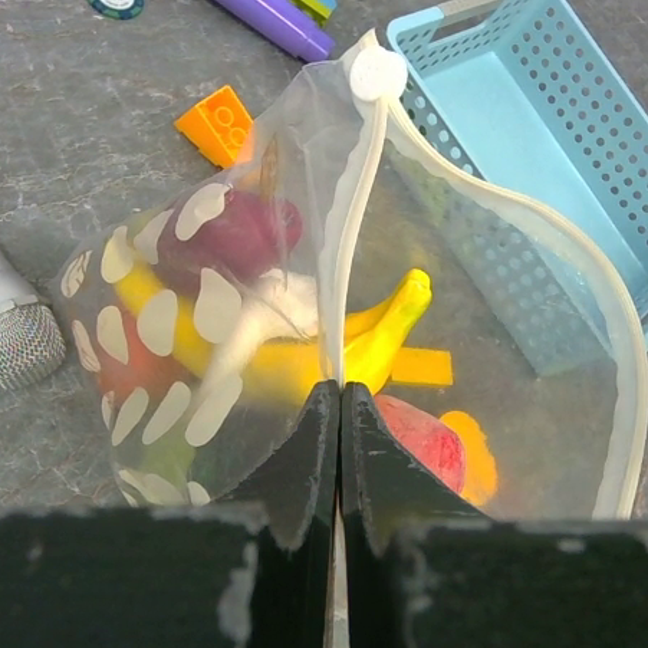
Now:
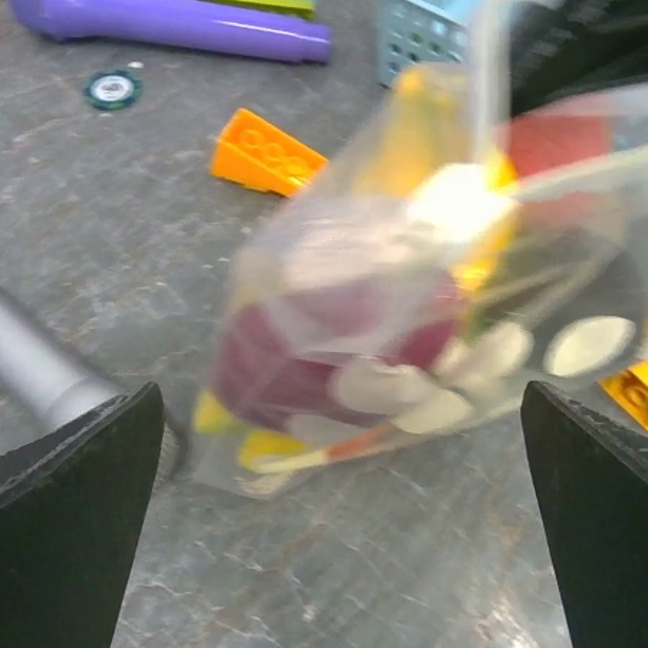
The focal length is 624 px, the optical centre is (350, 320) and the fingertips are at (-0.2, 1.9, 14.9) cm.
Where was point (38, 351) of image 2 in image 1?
out of view
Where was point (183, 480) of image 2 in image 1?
[40, 392]
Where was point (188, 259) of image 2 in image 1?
[122, 195]
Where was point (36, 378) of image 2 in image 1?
out of view
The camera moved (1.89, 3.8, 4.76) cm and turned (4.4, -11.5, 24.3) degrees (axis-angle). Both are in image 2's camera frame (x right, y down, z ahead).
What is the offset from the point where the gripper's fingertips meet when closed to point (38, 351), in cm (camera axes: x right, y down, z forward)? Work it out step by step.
Same point in image 1: out of view, so can't triangulate
Depth by eye ≈ 31.2 cm
Right of the camera ≈ -15.8 cm
Down from the camera ≈ 1.5 cm
Offset = (right, down, depth) - fingertips = (-15.8, 1.5, 31.2) - (-0.2, 1.9, 14.9) = (-15.6, -0.4, 16.3) cm
Would the fingertips close on that exact spot? no
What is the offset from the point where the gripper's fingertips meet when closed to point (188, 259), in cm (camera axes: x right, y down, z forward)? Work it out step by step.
Same point in image 1: (122, 195)
Lens distortion: small
Without the rotation = (122, 195) rotated by (-4.4, 11.5, -24.3) degrees = (235, 321)
Parallax in y = 321 - 259 = 62 px
Pixels from centre = 321 - 320 = 1 px
Depth = (focal length · move down - pixels from centre · move ahead) / parallax = (624 · 3.8 - 1 · 4.76) / 62 = (2371.2 - 4.76) / 62 = 2366.44 / 62 = 38.2 cm
Right of the camera = (x - centre x) · depth / focal length = (188 - 350) · 38.2 / 624 = -9.9 cm
Down from the camera = (y - centre y) · depth / focal length = (259 - 320) · 38.2 / 624 = -3.7 cm
Offset = (right, down, depth) - fingertips = (-9.9, -3.7, 38.2) - (-0.2, 1.9, 14.9) = (-9.7, -5.6, 23.3) cm
Would the fingertips close on that exact spot? no
